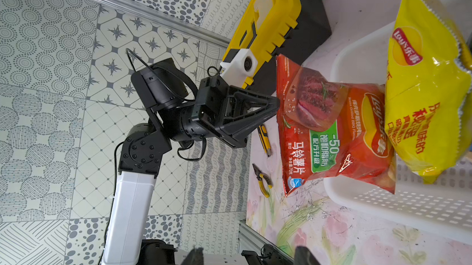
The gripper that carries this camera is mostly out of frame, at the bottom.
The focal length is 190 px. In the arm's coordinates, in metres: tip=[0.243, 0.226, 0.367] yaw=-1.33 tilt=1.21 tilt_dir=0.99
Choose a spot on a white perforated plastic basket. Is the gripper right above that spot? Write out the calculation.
White perforated plastic basket: at (456, 208)
Spot straight below the gripper: (444, 233)
Gap right in the picture ≈ -0.001 m
Gap up in the picture ≈ 0.027 m
Picture right, in the arm's axes = (cos(yaw), sin(yaw)) = (cos(-1.33), sin(-1.33)) = (0.238, -0.971)
Picture up, in the arm's axes = (-sin(yaw), cos(yaw)) = (0.971, 0.238)
Move = gap right · picture right + gap up · picture up = -0.001 · (0.238, -0.971) + 0.027 · (0.971, 0.238) = (0.026, 0.007) m
Goal = tip + move = (0.243, 0.226) + (0.026, 0.007) = (0.269, 0.233) m
Distance to move = √(0.026² + 0.007²) = 0.027 m
Lined up (within 0.02 m)? 0.027 ≥ 0.02, so no
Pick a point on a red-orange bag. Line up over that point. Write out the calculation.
Red-orange bag: at (349, 149)
Spot straight below the gripper: (444, 233)
Gap right in the picture ≈ -0.049 m
Gap up in the picture ≈ 0.093 m
Picture right, in the arm's axes = (cos(yaw), sin(yaw)) = (cos(-1.33), sin(-1.33)) = (0.238, -0.971)
Picture up, in the arm's axes = (-sin(yaw), cos(yaw)) = (0.971, 0.238)
Move = gap right · picture right + gap up · picture up = -0.049 · (0.238, -0.971) + 0.093 · (0.971, 0.238) = (0.079, 0.070) m
Goal = tip + move = (0.243, 0.226) + (0.079, 0.070) = (0.322, 0.296) m
Distance to move = √(0.079² + 0.070²) = 0.106 m
Lined up to begin with (within 0.02 m)? 0.106 ≥ 0.02, so no
